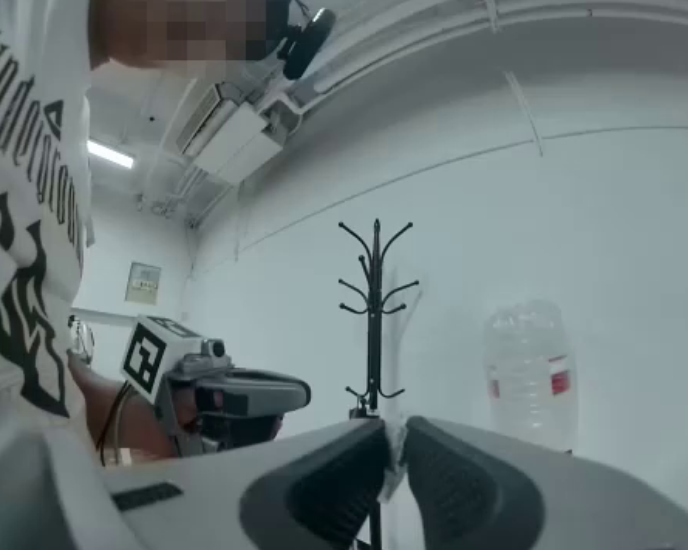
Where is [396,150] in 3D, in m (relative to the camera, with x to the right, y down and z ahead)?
(0.301, -0.784, 1.367)

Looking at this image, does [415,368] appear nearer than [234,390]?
No

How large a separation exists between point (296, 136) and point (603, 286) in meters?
2.732

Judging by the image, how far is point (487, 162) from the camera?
95.6cm

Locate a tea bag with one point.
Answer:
(396, 447)

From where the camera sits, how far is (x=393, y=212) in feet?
4.102

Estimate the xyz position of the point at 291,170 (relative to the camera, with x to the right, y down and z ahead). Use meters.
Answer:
(-0.509, -0.975, 2.165)

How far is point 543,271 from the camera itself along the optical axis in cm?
69.3

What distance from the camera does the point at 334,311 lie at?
1.334 metres

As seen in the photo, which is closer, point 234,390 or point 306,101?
point 234,390

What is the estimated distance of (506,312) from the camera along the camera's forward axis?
1.826 ft

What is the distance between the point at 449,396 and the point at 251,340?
1.596 metres

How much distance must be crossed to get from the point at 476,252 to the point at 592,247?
475 mm

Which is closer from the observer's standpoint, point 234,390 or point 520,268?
point 234,390

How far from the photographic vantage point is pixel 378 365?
83.8 centimetres

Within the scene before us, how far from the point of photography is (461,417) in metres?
0.740

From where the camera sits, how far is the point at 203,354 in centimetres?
24.8

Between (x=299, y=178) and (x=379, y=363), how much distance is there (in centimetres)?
174.9
